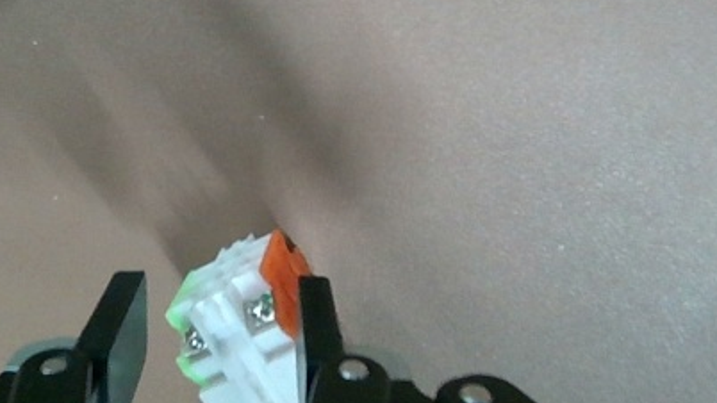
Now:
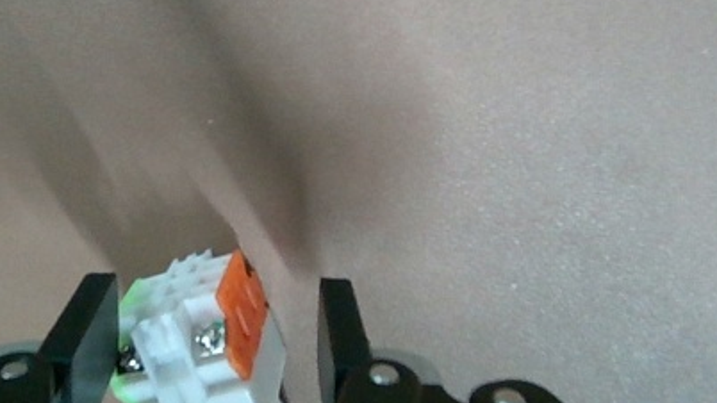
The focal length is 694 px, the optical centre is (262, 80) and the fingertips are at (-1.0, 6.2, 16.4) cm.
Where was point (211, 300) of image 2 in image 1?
[256, 275]
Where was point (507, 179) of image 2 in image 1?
[545, 146]
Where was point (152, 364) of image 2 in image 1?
[212, 341]
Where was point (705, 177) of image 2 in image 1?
out of view
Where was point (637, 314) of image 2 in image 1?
[683, 265]
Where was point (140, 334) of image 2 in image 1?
[197, 315]
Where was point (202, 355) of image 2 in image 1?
[256, 325]
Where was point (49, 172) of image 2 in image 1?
[113, 177]
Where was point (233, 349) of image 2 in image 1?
[282, 315]
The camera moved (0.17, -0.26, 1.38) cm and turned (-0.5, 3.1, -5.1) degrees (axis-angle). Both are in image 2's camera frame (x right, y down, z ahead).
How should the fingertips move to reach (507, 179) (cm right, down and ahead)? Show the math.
Same point in image 1: (545, 146)
Lens distortion: small
Without the rotation = (545, 146) rotated by (0.5, -3.1, 5.1) degrees = (495, 161)
Shift in y = 161 - 179 = -18 px
Pixels from centre = 161 - 80 = 81 px
Depth = (focal length * move down - pixels from centre * move ahead) / shift = (694 * (-0.26) - 81 * 1.38) / (-18) = (-180.44 - 111.78) / (-18) = -292.22 / (-18) = 16.2 cm
Right of the camera = (x - centre x) * depth / focal length = (507 - 262) * 16.2 / 694 = 5.7 cm
Down from the camera = (y - centre y) * depth / focal length = (179 - 80) * 16.2 / 694 = 2.3 cm
Offset = (right, down, depth) - fingertips = (5.7, 2.3, 16.2) - (-1.0, 6.2, 16.4) = (6.7, -3.9, -0.2) cm
If I closed now, would that point be between the fingertips? no
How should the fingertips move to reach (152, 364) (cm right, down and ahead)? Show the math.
Same point in image 1: (212, 341)
Lens distortion: small
Without the rotation = (212, 341) rotated by (0.5, -3.1, 5.1) degrees = (151, 329)
Shift in y = 329 - 364 = -35 px
Pixels from centre = 329 - 80 = 249 px
Depth = (focal length * move down - pixels from centre * move ahead) / shift = (694 * (-0.26) - 249 * 1.38) / (-35) = (-180.44 - 343.62) / (-35) = -524.06 / (-35) = 15.0 cm
Right of the camera = (x - centre x) * depth / focal length = (152 - 262) * 15.0 / 694 = -2.4 cm
Down from the camera = (y - centre y) * depth / focal length = (364 - 80) * 15.0 / 694 = 6.1 cm
Offset = (right, down, depth) - fingertips = (-2.4, 6.1, 15.0) - (-1.0, 6.2, 16.4) = (-1.4, -0.1, -1.4) cm
If I closed now, would that point be between the fingertips? yes
